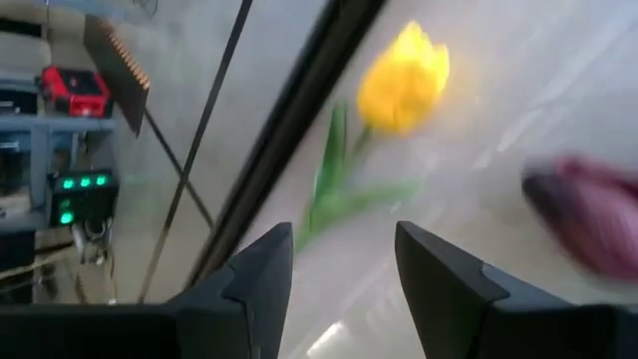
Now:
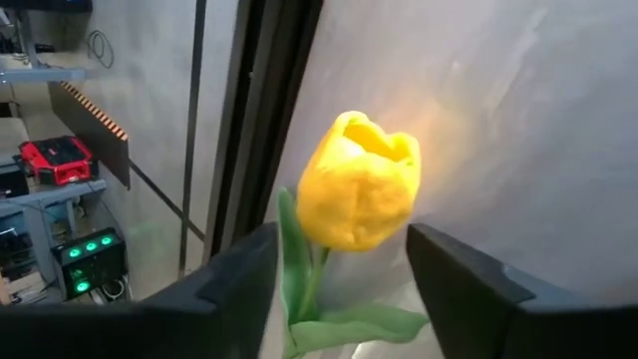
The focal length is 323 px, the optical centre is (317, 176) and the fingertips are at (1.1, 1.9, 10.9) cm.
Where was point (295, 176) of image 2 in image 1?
[358, 83]
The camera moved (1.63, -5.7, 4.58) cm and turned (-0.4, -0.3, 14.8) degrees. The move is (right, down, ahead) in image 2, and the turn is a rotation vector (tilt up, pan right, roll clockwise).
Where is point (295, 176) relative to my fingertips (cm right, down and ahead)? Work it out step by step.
Same point in image 1: (358, 83)
Lens distortion: small
Without the rotation = (358, 83) rotated by (0.4, 0.3, -14.8) degrees = (334, 73)
Shift in y = 73 − 176 = -103 px
Pixels from centre = 73 − 176 = -103 px
Depth = (focal length × move down − pixels from centre × move ahead) / shift = (323 × (-5.7) − (-103) × 4.58) / (-103) = (-1841.1 − (-471.74)) / (-103) = -1369.36 / (-103) = 13.3 cm
Right of the camera = (x − centre x) × depth / focal length = (295 − 317) × 13.3 / 323 = -0.9 cm
Down from the camera = (y − centre y) × depth / focal length = (176 − 176) × 13.3 / 323 = 0.0 cm
From the fingertips = (right, down, depth) − fingertips = (-0.9, 0.0, 13.3) − (1.1, 1.9, 10.9) = (-2.0, -1.9, 2.4) cm
Between the fingers? no
